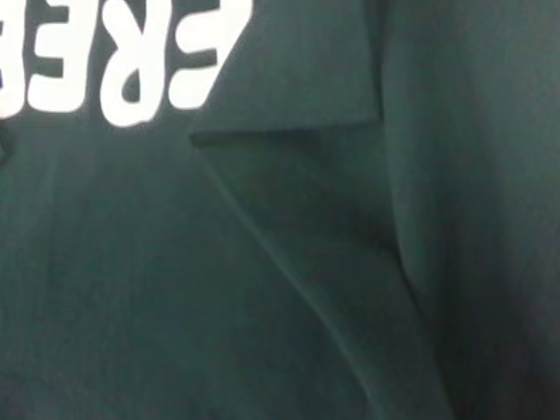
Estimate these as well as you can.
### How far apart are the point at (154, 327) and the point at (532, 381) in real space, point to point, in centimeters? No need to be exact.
Around 13 cm

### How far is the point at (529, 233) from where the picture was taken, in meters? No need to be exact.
Around 0.23 m

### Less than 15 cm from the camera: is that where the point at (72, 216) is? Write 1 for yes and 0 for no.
0

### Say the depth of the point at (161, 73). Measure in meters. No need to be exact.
Around 0.31 m

